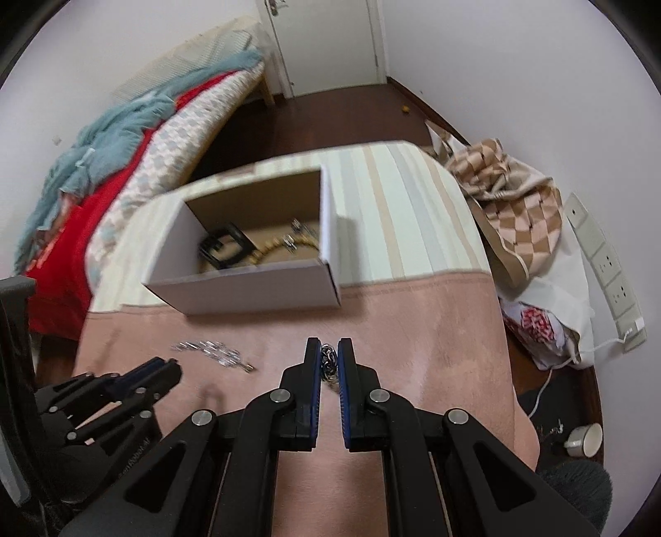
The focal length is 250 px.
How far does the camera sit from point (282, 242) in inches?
10.69

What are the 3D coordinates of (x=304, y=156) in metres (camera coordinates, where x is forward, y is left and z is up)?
(0.369, 0.040, 0.197)

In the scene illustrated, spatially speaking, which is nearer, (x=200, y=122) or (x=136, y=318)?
(x=136, y=318)

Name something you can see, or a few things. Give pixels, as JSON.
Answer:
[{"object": "chain", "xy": [329, 359]}]

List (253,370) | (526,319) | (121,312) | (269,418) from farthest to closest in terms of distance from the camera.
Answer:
(526,319), (121,312), (253,370), (269,418)

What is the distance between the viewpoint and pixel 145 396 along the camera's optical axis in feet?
0.359

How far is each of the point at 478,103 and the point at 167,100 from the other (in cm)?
125.3

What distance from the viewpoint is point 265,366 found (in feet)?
0.681

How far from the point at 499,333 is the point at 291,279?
18.6cm

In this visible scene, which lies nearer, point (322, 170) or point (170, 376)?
point (170, 376)

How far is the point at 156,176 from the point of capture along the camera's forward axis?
0.486 m

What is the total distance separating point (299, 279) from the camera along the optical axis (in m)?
0.189

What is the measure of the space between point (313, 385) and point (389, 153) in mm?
351

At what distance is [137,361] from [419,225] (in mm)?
360

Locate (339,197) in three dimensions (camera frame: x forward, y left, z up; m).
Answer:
(0.302, -0.013, 0.102)

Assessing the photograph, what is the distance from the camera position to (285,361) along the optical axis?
20.7cm

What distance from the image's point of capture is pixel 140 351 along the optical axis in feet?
0.767

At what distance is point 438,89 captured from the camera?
998 mm
